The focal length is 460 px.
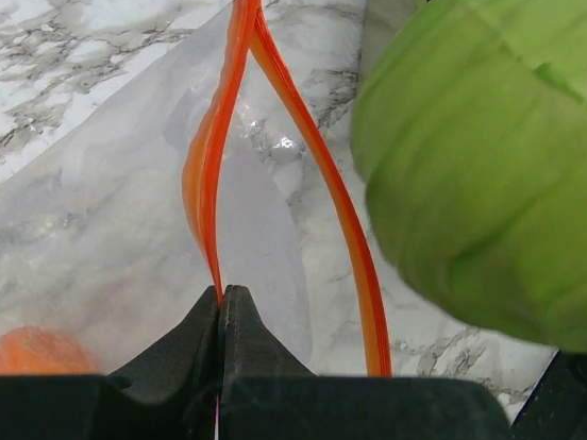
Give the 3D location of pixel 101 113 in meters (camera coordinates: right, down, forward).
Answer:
(-0.175, -0.098, 0.408)

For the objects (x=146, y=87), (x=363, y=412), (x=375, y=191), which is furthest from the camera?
(x=146, y=87)

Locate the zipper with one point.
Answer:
(208,159)

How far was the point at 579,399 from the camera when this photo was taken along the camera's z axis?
0.437 m

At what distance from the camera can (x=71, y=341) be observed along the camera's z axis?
0.320 meters

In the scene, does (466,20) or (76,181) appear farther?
(76,181)

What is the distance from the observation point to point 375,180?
10.3cm

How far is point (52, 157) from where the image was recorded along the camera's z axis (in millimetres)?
376

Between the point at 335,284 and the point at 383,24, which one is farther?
the point at 383,24

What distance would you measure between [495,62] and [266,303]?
0.314 metres

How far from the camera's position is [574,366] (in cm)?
44.9

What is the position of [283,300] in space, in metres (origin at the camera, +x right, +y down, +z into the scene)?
(-0.009, 0.067, 0.384)

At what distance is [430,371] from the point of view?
1.322 ft

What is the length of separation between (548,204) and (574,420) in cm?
44.3

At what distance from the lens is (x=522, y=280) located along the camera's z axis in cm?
8.7

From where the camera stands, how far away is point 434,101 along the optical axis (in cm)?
9.1

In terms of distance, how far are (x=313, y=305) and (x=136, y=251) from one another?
15.5 centimetres

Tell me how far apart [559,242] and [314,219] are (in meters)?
0.353
